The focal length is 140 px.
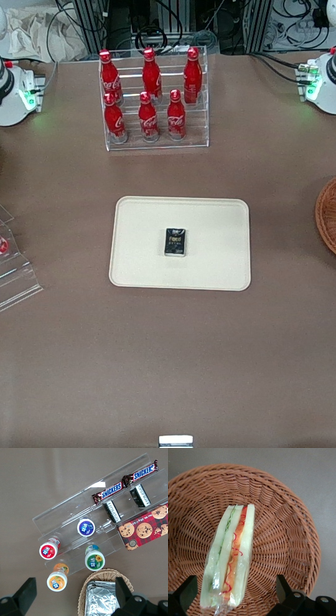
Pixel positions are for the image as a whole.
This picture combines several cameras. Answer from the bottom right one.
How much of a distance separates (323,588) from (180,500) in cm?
32.1

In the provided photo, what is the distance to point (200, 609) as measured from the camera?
262 mm

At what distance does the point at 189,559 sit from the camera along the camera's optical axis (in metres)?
0.265

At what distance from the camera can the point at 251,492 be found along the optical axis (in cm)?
22.2

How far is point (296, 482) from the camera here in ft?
0.787

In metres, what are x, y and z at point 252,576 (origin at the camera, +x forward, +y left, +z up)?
(0.263, -0.002, -0.086)

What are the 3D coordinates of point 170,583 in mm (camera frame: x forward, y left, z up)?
(254, 153, -97)

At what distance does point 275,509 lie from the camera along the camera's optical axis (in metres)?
0.229

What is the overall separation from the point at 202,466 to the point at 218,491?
0.150 ft

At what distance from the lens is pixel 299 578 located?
22.8cm

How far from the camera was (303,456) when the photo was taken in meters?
0.231

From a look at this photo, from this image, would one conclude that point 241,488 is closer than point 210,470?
No

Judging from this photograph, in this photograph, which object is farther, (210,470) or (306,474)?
(306,474)

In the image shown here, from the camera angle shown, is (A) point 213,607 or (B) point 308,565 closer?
(A) point 213,607

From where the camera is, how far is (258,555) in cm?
25.2

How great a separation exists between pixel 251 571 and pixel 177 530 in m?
0.160

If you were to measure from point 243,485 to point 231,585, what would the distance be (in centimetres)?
14.5
